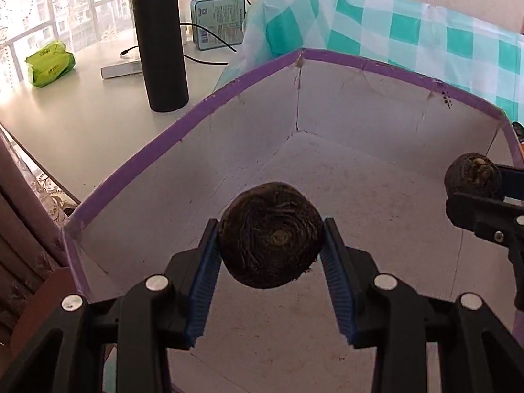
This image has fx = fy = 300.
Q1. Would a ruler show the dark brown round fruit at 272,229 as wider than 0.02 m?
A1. Yes.

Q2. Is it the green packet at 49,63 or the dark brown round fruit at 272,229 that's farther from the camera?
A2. The green packet.

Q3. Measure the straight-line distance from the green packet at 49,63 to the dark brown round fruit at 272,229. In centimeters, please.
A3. 75.3 cm.

